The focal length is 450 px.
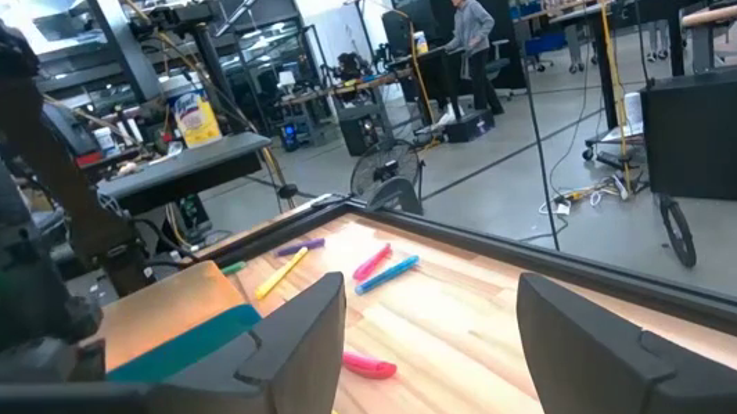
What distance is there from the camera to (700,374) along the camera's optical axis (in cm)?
5.8

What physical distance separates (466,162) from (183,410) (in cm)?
386.6

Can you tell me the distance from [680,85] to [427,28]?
9.618ft

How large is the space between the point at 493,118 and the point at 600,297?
474.8cm

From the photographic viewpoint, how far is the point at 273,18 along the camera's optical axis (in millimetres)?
5153

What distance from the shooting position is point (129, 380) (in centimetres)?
39.3

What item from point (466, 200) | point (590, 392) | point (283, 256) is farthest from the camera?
point (466, 200)

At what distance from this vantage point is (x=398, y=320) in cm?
45.2

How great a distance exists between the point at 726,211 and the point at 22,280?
90.21 inches

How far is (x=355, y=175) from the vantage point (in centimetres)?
297.7

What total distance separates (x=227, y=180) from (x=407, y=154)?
227.4cm

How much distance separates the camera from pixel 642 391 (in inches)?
2.34

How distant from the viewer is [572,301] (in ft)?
0.279

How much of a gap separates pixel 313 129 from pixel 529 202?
3443 mm

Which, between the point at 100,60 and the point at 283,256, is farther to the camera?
the point at 100,60

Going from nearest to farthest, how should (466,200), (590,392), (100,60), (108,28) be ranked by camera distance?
1. (590,392)
2. (108,28)
3. (466,200)
4. (100,60)

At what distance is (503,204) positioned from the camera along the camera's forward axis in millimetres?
2721

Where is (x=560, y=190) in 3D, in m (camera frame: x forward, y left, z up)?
(2.591, -1.138, 0.098)

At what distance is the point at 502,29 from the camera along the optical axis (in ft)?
13.714

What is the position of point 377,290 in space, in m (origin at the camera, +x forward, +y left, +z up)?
(0.526, -0.011, -0.098)

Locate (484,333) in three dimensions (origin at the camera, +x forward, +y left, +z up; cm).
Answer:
(39.0, -10.3, -11.2)

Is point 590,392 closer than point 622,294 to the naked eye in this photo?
Yes
